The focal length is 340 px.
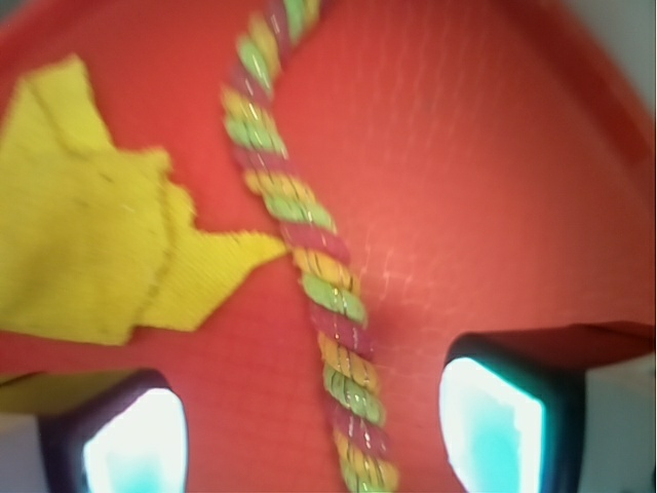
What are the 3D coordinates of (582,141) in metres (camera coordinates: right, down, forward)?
(0.106, -0.043, 0.124)

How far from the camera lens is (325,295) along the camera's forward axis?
0.354 feet

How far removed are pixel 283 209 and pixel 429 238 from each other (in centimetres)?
5.3

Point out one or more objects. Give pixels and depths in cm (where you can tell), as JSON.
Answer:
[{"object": "multicolored rope", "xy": [309, 257]}, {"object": "yellow cloth", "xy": [93, 247], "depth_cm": 10.8}]

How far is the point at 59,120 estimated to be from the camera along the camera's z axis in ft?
0.409

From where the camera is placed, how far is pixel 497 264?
0.396 feet

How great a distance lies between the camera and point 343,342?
0.350 feet

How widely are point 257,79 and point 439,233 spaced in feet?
0.285

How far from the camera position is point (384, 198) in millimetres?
123

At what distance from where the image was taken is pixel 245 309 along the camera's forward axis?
120mm

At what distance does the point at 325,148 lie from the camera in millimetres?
126

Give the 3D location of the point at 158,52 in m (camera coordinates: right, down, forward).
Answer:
(-0.062, -0.080, 0.130)

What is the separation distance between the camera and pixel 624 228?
12.1 centimetres

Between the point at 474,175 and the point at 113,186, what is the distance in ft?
0.414

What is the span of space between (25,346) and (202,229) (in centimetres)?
8.3
